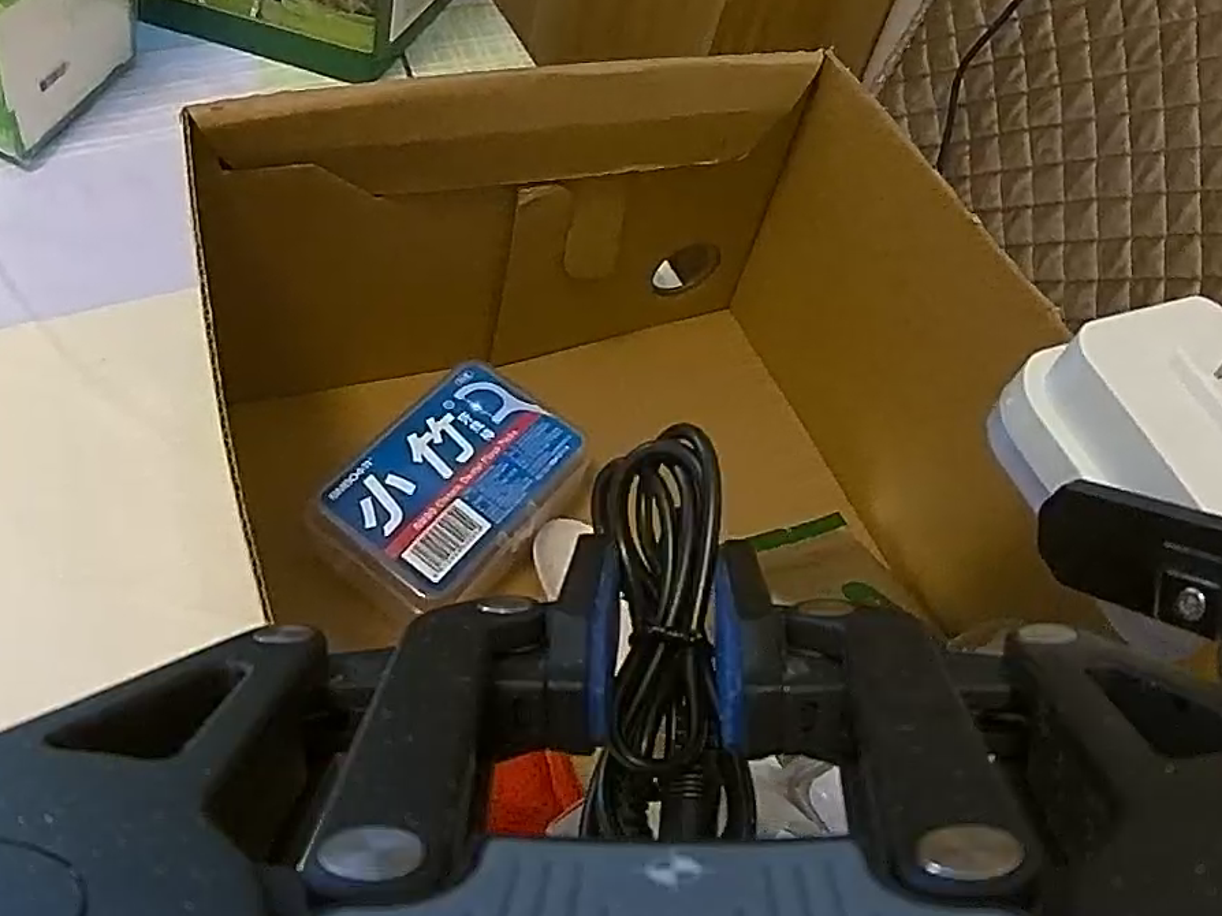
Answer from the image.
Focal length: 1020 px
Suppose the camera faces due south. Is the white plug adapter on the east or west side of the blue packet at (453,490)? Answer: west
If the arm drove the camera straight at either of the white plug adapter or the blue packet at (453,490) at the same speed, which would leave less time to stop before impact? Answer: the white plug adapter
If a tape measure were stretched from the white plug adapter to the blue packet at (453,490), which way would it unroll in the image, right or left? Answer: left
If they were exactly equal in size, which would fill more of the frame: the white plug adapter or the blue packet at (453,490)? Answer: the white plug adapter
